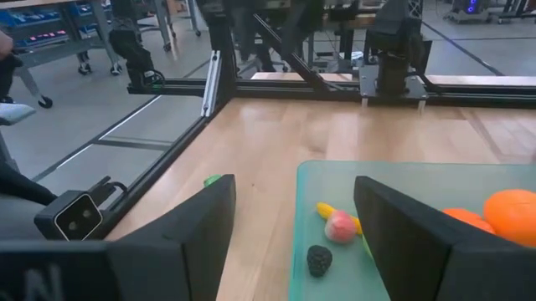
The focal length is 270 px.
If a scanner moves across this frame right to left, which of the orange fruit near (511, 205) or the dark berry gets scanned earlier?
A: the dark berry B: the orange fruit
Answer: B
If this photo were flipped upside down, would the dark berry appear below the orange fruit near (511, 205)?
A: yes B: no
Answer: B
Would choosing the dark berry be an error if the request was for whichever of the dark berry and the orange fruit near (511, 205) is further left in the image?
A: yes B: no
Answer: B
